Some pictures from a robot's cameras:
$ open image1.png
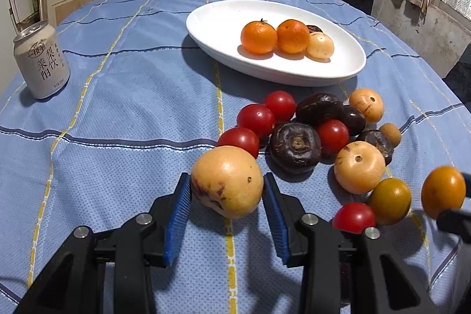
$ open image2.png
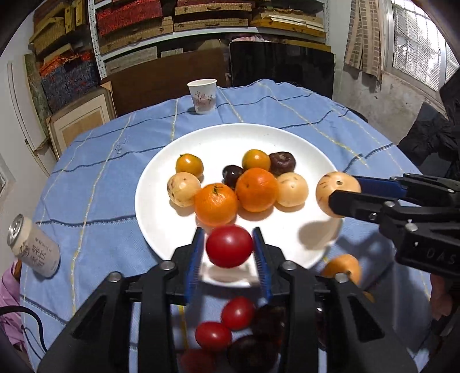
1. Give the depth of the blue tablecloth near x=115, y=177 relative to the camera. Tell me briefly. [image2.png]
27cm.
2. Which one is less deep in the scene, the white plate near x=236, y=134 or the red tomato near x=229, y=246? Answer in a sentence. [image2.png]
The red tomato is closer.
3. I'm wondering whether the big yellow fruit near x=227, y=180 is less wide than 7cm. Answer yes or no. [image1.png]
Yes.
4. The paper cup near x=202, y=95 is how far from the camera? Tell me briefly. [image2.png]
About 38cm.
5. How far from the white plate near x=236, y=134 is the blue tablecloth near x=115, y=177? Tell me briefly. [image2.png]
Around 23cm.
